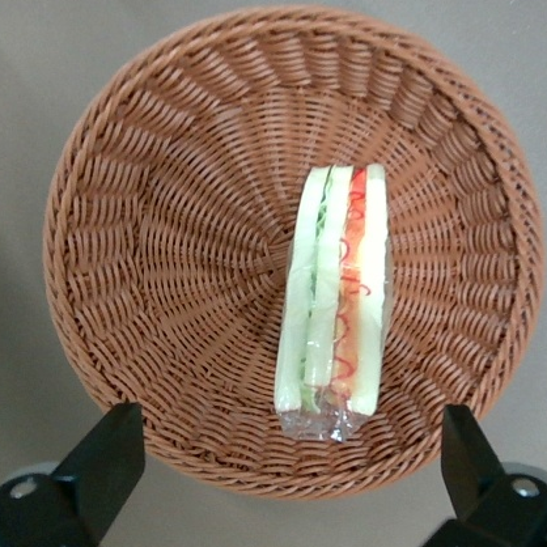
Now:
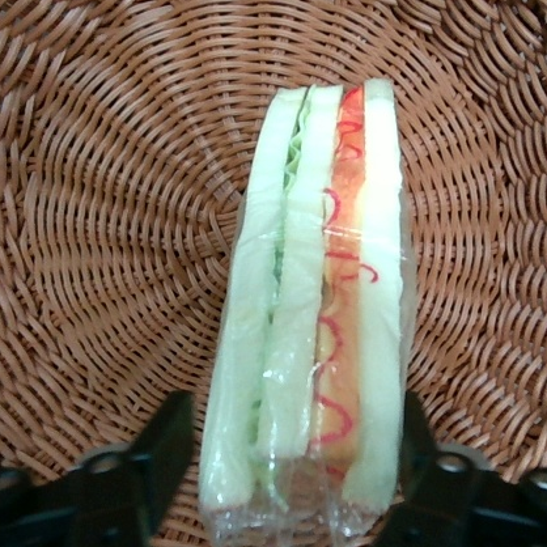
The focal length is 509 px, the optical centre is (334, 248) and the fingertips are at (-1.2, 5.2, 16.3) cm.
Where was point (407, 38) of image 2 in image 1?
[396, 132]
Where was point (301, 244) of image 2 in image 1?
[327, 272]
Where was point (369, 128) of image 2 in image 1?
[368, 199]
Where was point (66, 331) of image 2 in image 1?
[163, 321]
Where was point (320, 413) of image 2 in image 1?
[337, 364]
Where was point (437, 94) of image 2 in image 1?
[416, 169]
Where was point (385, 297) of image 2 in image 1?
[373, 304]
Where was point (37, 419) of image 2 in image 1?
[147, 378]
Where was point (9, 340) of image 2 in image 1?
[129, 325]
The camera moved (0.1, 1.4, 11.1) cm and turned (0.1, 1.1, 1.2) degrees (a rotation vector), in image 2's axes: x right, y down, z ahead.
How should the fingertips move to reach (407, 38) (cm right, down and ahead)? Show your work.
Same point in image 1: (396, 132)
Lens distortion: small
Corrected for the turn = (396, 132) rotated by (-0.1, -1.1, -1.2) degrees = (384, 132)
Shift in y = 132 - 38 = 94 px
Pixels from centre = 132 - 248 = -116 px
Depth = (focal length × move down - pixels from centre × move ahead) / shift = (509 × 1.4 - (-116) × 11.1) / 94 = (712.6 - (-1287.6)) / 94 = 2000.2 / 94 = 21.3 cm
Right of the camera = (x - centre x) × depth / focal length = (407 - 334) × 21.3 / 509 = 3.1 cm
Down from the camera = (y - centre y) × depth / focal length = (38 - 248) × 21.3 / 509 = -8.8 cm
Offset = (right, down, depth) - fingertips = (3.1, -8.8, 21.3) - (-1.2, 5.2, 16.3) = (4.3, -14.0, 5.0) cm
Would the fingertips close on that exact spot? no
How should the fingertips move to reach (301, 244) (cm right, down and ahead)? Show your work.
Same point in image 1: (327, 272)
Lens distortion: small
Corrected for the turn = (327, 272) rotated by (-0.1, -1.1, -1.2) degrees = (318, 273)
Shift in y = 273 - 244 = 29 px
Pixels from centre = 273 - 248 = 25 px
Depth = (focal length × move down - pixels from centre × move ahead) / shift = (509 × 1.4 - 25 × 11.1) / 29 = (712.6 - 277.5) / 29 = 435.1 / 29 = 15.0 cm
Right of the camera = (x - centre x) × depth / focal length = (301 - 334) × 15.0 / 509 = -1.0 cm
Down from the camera = (y - centre y) × depth / focal length = (244 - 248) × 15.0 / 509 = -0.1 cm
Offset = (right, down, depth) - fingertips = (-1.0, -0.1, 15.0) - (-1.2, 5.2, 16.3) = (0.2, -5.3, -1.3) cm
Would the fingertips close on that exact spot? no
